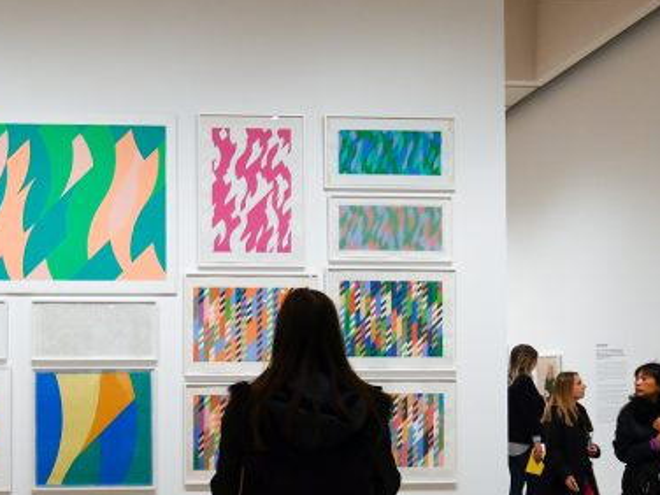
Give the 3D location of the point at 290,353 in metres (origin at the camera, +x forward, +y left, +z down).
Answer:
(2.52, 0.12, 0.32)

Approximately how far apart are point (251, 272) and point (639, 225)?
13.4 feet

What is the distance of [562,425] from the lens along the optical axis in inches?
275

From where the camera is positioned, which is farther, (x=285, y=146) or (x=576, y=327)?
(x=576, y=327)

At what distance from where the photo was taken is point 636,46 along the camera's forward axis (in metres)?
8.85

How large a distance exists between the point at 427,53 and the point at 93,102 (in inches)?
102

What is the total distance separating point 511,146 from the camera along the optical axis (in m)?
11.1

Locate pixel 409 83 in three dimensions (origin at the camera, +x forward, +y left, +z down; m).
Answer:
(6.96, -0.55, -1.22)

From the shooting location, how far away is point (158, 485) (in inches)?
235

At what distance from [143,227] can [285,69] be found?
1.64 meters

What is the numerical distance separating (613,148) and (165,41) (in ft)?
15.5

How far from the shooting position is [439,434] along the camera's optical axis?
257 inches

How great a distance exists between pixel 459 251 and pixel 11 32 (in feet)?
12.4

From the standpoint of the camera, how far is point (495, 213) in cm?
696

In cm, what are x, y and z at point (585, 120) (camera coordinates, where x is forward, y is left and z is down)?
(960, -252, -123)

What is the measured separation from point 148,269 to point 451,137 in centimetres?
254

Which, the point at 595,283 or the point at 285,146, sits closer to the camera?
the point at 285,146

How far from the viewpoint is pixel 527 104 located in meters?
10.7

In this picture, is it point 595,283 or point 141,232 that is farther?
point 595,283

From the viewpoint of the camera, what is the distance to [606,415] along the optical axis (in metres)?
8.82

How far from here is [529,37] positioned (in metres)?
9.88
